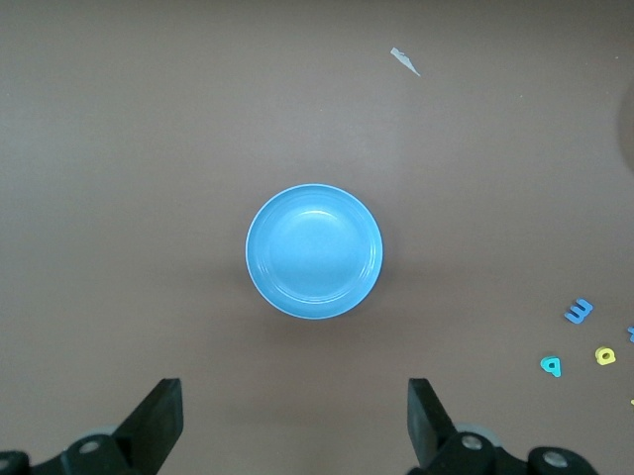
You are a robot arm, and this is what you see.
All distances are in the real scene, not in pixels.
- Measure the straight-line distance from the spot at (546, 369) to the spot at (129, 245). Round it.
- 67 centimeters
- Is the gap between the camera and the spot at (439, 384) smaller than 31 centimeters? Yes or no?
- no
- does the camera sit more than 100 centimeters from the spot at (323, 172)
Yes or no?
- no
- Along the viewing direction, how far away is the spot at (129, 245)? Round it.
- 58 centimeters
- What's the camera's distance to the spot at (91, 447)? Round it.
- 10 centimeters
